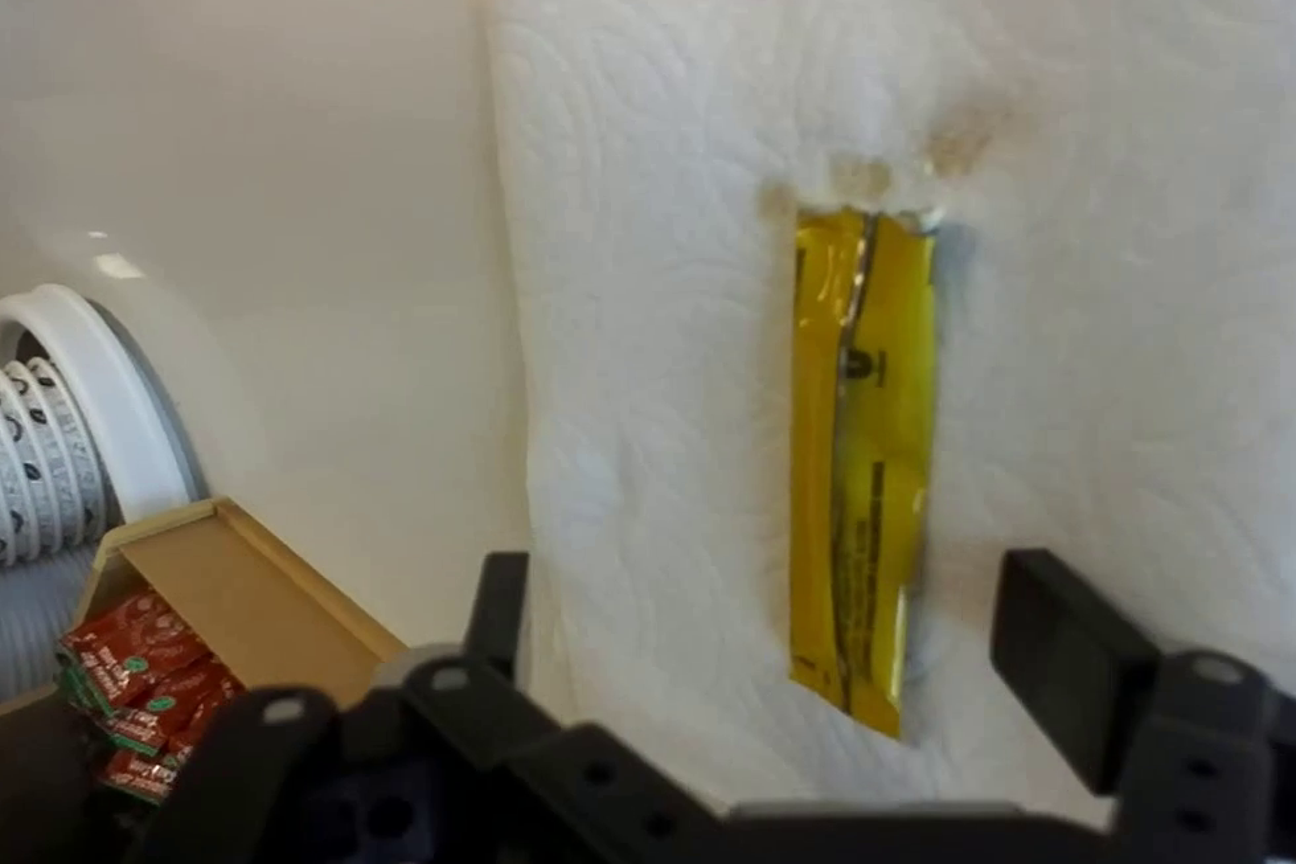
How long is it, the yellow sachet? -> 0.094 m
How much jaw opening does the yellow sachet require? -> 0.025 m
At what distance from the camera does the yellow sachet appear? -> 0.166 m
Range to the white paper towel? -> 0.209 m
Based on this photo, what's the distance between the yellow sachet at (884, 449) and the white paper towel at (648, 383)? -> 0.059 m
